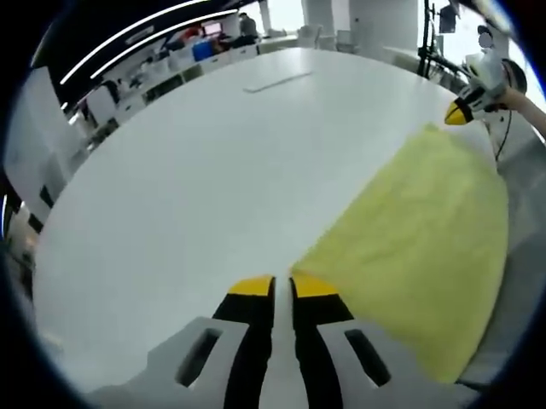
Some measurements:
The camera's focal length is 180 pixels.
- how much farther the spot at column 393, row 100 is than the white table near column 213, row 169: 8 cm.
- the spot at column 253, row 211 or the pale strip near column 277, row 82 in front: The spot at column 253, row 211.
- farther of the spot at column 357, row 54 and the spot at column 346, row 244: The spot at column 357, row 54.
- the spot at column 329, row 75 depth: 43 cm.
- more distant: the spot at column 176, row 100 or the spot at column 182, row 137: The spot at column 176, row 100.
